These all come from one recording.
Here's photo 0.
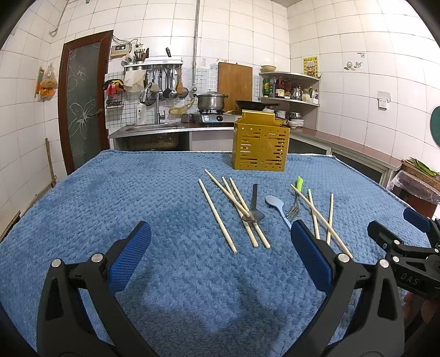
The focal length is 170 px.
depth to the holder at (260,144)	44.7 cm
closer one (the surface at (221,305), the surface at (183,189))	the surface at (221,305)
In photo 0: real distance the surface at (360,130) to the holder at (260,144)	150.9 cm
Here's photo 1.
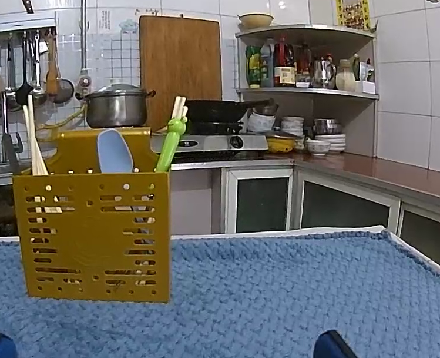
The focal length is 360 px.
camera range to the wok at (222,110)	146.8 cm
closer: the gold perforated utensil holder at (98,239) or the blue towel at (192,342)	the blue towel
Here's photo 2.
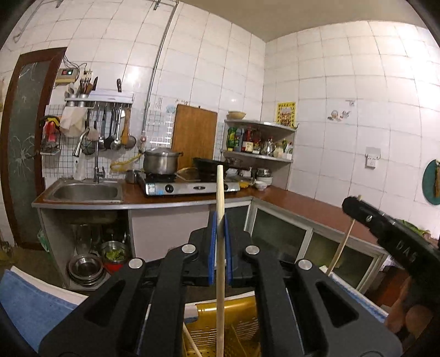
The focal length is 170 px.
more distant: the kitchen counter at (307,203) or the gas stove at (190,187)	the kitchen counter
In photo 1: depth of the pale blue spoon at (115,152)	32.3 cm
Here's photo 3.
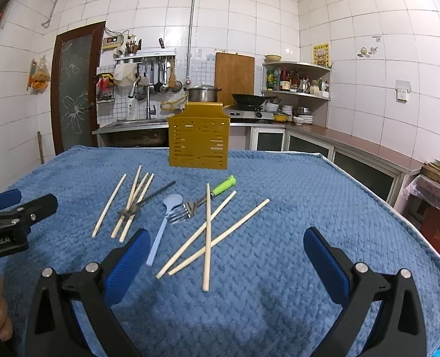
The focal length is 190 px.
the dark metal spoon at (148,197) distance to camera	31.5 cm
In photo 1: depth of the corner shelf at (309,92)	170.0 cm
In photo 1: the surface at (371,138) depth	176.3 cm
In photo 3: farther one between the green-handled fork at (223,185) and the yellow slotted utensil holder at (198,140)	the yellow slotted utensil holder
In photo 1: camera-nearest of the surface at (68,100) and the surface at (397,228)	the surface at (397,228)
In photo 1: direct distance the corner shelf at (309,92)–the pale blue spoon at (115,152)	153.1 cm
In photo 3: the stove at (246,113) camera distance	140.3 cm
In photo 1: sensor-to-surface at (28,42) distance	140.5 cm
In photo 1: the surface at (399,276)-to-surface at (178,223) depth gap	94.2 cm
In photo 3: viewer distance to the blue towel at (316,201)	33.2 cm
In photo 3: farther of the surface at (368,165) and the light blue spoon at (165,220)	the surface at (368,165)
